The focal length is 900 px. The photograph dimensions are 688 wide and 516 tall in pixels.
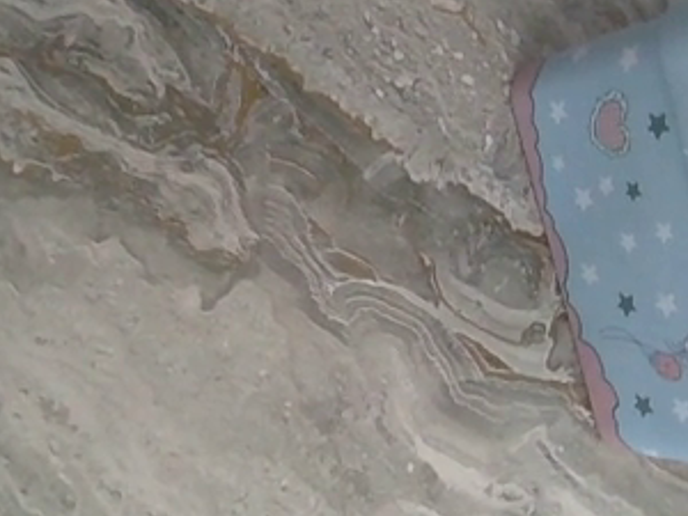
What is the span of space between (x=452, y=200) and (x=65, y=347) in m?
0.116

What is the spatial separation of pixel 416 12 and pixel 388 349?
0.319 feet

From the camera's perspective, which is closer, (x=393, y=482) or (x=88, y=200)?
(x=88, y=200)

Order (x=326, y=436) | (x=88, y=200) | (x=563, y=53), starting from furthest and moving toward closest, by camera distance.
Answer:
(x=563, y=53), (x=326, y=436), (x=88, y=200)

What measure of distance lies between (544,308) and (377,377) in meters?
0.062

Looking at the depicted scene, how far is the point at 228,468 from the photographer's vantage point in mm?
224

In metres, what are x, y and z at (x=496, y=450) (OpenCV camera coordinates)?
(0.043, 0.055, 0.263)

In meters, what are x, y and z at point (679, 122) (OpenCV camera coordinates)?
(0.082, -0.033, 0.220)

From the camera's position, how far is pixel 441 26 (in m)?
0.263

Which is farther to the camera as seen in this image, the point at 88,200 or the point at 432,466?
the point at 432,466

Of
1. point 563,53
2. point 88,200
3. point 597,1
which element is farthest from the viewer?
point 597,1

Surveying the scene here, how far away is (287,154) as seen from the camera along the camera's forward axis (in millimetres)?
237

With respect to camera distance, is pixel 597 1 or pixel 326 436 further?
pixel 597 1

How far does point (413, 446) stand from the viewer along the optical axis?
250 millimetres

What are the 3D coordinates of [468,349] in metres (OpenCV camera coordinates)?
(0.035, 0.026, 0.261)

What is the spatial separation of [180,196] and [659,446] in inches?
5.99

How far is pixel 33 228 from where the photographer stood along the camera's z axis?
0.204m

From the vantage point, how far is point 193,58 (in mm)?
225

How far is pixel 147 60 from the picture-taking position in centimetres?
21.9

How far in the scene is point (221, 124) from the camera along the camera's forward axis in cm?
22.8

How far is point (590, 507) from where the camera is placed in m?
0.279

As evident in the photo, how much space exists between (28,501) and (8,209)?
0.065 meters

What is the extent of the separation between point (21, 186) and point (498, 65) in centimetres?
14.6
